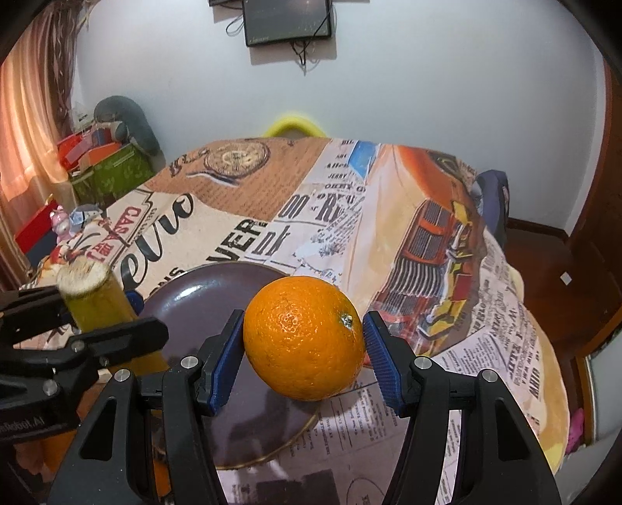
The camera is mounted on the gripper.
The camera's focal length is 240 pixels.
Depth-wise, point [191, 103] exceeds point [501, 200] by 16.6 cm.
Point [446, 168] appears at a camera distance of 36.2 cm.
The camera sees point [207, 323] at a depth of 20.5 cm.
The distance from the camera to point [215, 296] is 22.4 cm.
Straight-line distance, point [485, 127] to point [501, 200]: 39.1 cm.
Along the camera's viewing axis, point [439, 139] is 97.1 cm out.
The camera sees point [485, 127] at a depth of 84.0 cm.
